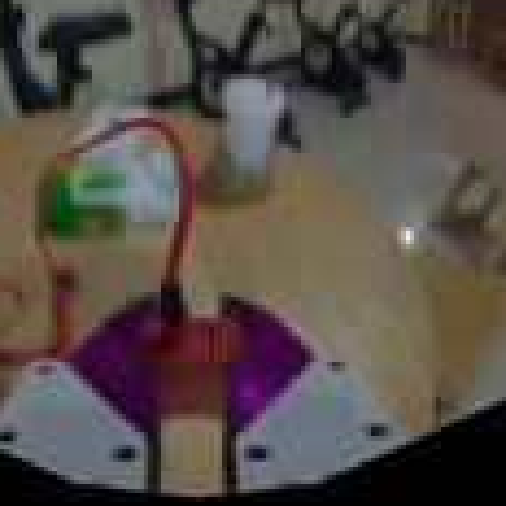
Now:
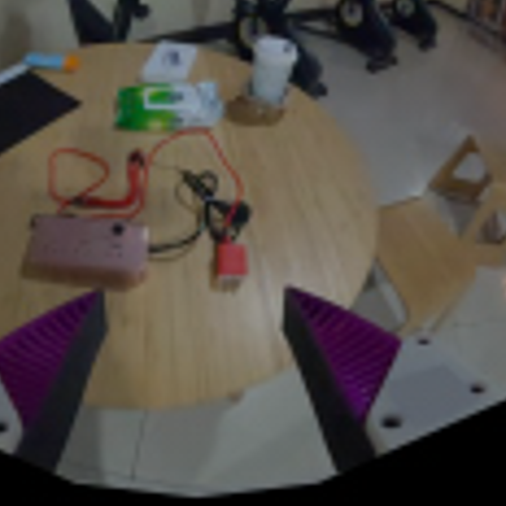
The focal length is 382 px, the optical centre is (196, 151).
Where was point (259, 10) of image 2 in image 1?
[219, 65]
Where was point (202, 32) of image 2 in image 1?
[161, 98]
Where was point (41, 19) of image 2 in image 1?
out of view
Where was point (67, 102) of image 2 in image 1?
out of view
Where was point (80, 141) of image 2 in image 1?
out of view
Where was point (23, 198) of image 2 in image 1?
out of view
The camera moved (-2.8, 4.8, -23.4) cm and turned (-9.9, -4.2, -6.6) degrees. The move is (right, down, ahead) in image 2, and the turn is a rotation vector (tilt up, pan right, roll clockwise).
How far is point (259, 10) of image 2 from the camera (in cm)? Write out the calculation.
In image 1: (219, 65)
Lens distortion: too large to triangulate
Depth ≈ 215.4 cm
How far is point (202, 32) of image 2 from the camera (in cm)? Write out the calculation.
In image 1: (161, 98)
Lens distortion: small
With the camera's turn undone = (161, 98) rotated by (9.9, 4.2, 6.6) degrees = (199, 27)
Shift in y = 27 - 32 = -5 px, too small to triangulate
Depth ≈ 286.7 cm
